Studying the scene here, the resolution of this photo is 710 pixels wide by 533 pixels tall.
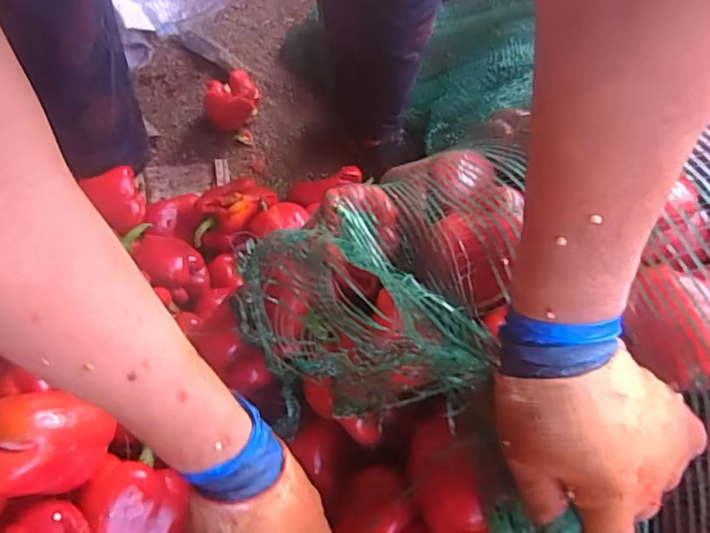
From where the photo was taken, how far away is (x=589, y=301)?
0.304 metres

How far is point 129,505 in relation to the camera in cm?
42.8

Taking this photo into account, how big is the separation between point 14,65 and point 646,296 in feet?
1.230

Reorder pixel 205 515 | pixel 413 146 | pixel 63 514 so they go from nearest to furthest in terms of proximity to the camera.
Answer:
pixel 205 515 < pixel 63 514 < pixel 413 146

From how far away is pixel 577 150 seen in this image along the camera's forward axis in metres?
0.272

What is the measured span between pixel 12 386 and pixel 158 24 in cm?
50.1

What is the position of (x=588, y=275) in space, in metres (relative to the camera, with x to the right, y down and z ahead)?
(0.119, 0.005, 0.297)

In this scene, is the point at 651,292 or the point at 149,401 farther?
the point at 651,292

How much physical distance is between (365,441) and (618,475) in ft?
0.625

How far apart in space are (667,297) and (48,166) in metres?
0.360

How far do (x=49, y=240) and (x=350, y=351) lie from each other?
0.208m

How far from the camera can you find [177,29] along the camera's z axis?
0.722m

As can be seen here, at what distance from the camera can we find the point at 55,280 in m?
0.240

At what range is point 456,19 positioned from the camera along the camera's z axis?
100.0 cm

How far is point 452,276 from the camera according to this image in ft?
1.326

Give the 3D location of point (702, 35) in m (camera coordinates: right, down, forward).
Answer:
(0.138, -0.093, 0.234)

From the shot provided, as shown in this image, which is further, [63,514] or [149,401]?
[63,514]

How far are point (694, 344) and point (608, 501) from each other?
108mm

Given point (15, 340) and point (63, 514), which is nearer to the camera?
point (15, 340)

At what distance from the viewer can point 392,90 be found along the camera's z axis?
2.567 ft

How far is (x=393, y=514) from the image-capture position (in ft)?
1.344

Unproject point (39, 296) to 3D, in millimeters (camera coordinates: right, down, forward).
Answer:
(-145, 14, 235)

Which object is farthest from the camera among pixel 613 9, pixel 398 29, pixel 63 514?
pixel 398 29
